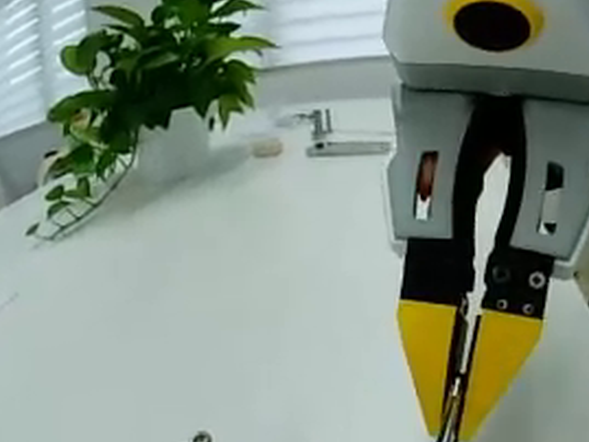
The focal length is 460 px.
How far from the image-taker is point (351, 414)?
0.720 ft

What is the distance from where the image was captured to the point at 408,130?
0.167m

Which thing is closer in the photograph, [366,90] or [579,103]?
[579,103]

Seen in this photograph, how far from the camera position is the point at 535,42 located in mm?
117

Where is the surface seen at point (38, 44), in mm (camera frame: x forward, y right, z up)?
(2811, -1877, 1334)

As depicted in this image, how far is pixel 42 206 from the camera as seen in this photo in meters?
0.929

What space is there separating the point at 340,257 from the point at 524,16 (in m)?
0.310

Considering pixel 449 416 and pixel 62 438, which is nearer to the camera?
pixel 449 416

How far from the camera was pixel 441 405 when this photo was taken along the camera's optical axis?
136 millimetres

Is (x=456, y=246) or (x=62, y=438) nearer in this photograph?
(x=456, y=246)

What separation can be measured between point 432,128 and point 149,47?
0.732m

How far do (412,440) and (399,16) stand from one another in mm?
180

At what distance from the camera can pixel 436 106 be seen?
6.44 inches

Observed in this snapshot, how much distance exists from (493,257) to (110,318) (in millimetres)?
326

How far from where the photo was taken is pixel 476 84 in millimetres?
150

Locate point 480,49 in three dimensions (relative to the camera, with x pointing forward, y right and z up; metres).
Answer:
(0.127, 0.053, 0.055)

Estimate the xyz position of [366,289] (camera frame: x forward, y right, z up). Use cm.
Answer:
(34.1, 5.4, -5.1)

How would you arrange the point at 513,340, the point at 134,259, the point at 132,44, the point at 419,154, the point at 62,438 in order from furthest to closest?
the point at 132,44 → the point at 134,259 → the point at 62,438 → the point at 419,154 → the point at 513,340

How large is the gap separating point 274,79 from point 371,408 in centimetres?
234.5

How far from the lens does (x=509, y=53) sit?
12.6 cm

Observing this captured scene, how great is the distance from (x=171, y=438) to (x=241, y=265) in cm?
21.3

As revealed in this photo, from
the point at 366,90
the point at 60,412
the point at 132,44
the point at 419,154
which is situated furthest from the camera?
the point at 366,90

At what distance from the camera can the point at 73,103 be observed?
71.9 cm
